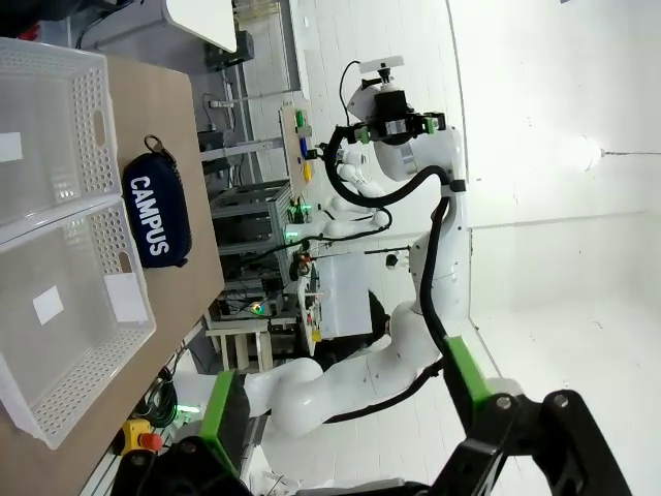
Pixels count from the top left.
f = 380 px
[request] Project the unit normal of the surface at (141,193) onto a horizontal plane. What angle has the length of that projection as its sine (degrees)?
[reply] Around 70°
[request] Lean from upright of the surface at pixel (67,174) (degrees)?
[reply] Around 88°
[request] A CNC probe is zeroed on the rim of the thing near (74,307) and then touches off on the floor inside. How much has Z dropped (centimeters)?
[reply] Around 7.0 cm
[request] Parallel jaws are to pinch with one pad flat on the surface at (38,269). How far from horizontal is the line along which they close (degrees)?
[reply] Around 89°
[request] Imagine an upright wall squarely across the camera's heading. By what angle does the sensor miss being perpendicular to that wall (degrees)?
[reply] Around 85°
